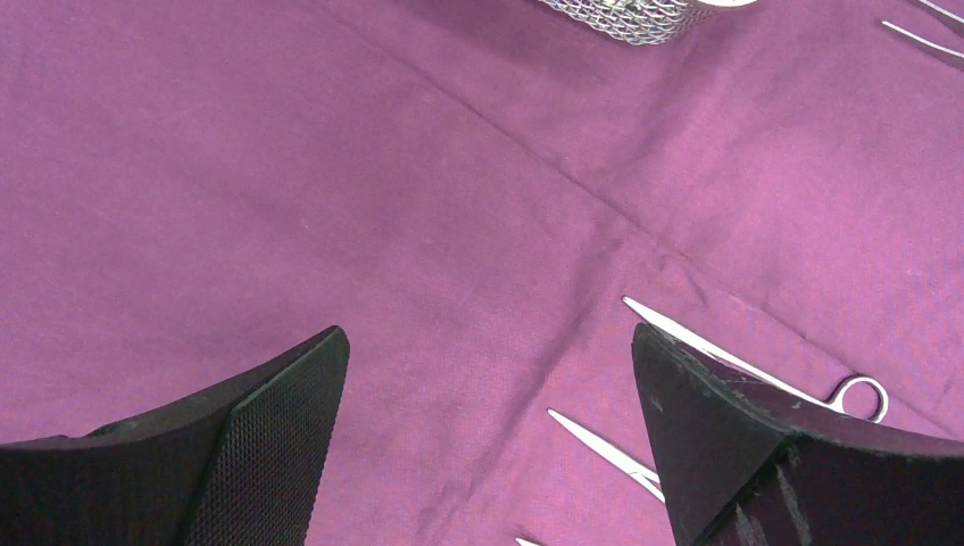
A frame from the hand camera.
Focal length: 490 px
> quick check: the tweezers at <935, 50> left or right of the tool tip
Right
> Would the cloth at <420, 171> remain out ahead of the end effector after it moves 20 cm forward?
No
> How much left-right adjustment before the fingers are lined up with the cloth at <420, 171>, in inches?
1.3 in left
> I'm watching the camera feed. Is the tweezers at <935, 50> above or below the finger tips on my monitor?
Above
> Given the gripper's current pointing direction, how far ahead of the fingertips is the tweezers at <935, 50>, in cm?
16.4 cm
